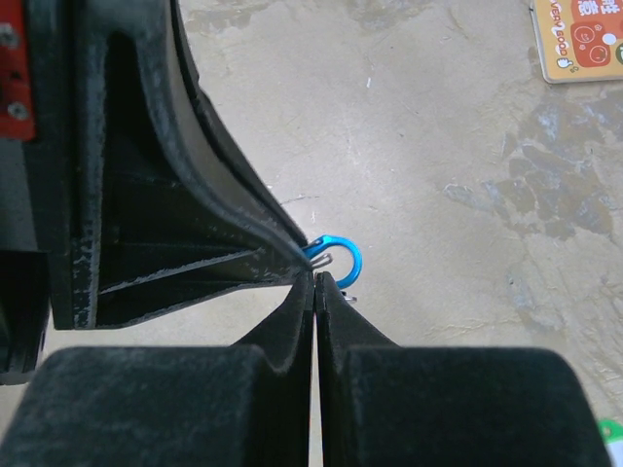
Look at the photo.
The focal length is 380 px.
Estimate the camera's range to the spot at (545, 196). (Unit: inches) 11 in.
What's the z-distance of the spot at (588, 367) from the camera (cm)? 24 cm.
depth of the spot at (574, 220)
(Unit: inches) 10 in.
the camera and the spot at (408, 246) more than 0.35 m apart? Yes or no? No.
